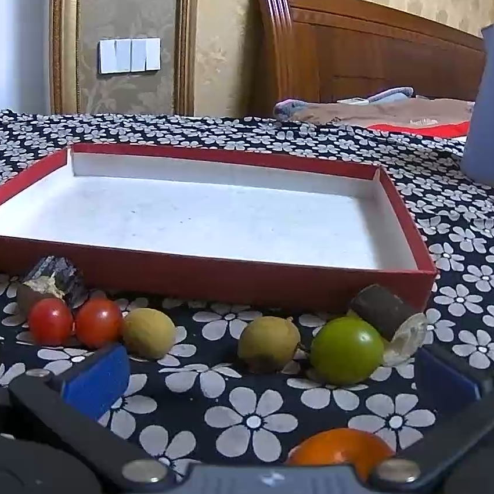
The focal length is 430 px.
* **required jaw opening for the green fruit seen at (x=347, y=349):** 1.4 inches
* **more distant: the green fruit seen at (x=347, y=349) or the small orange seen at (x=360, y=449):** The green fruit
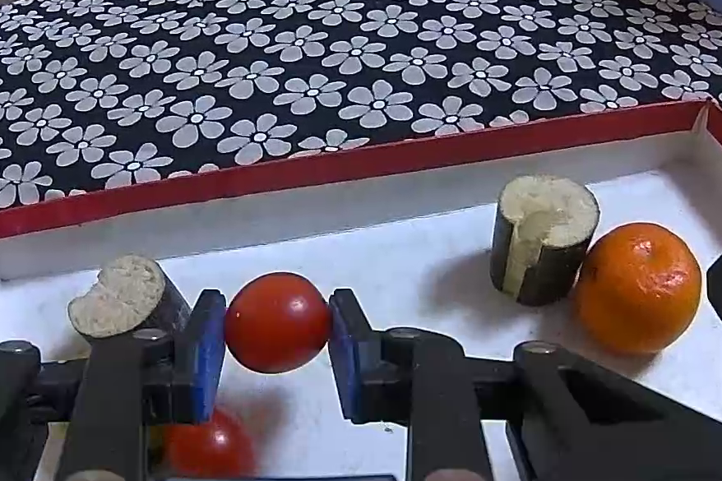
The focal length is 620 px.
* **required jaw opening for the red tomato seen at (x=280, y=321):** 1.0 inches
